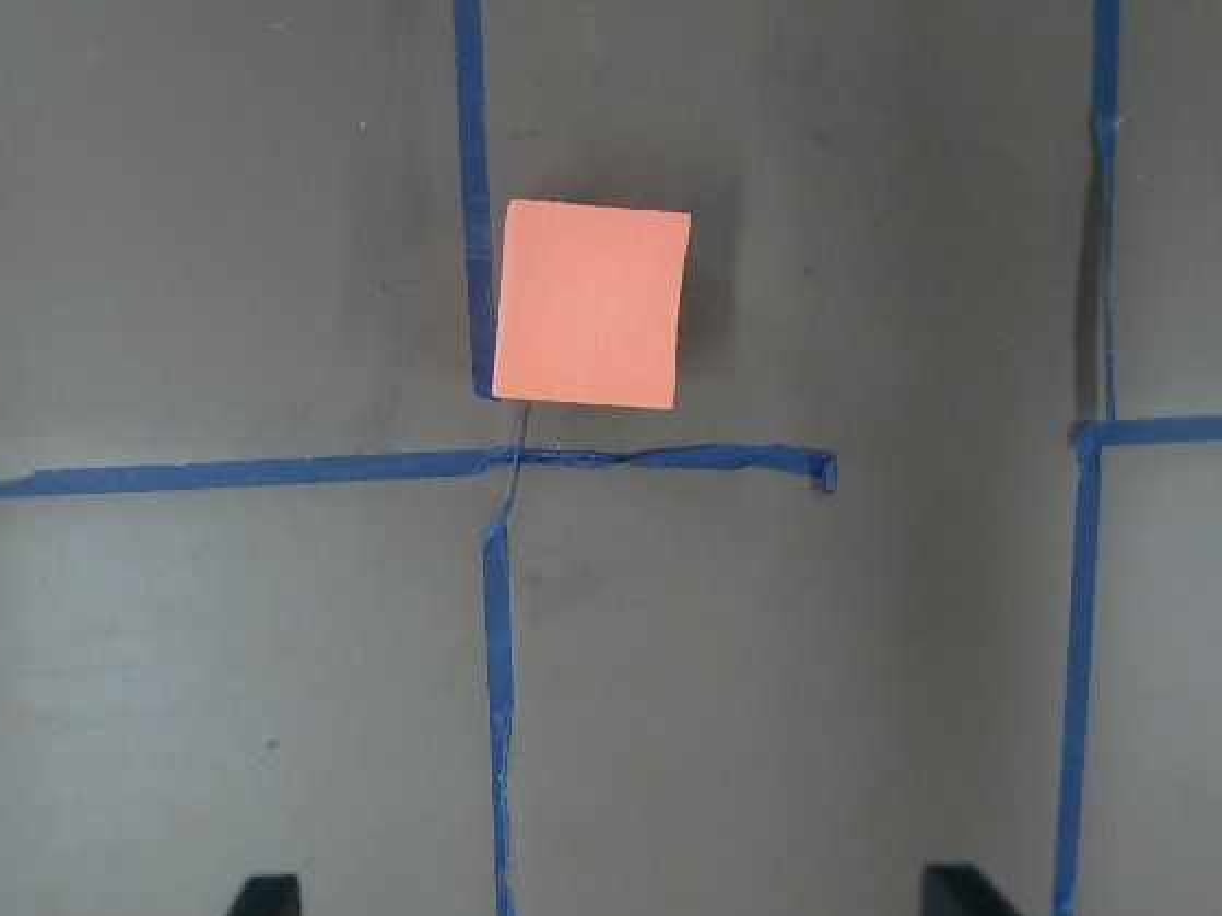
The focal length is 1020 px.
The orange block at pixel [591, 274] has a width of 5.7cm.
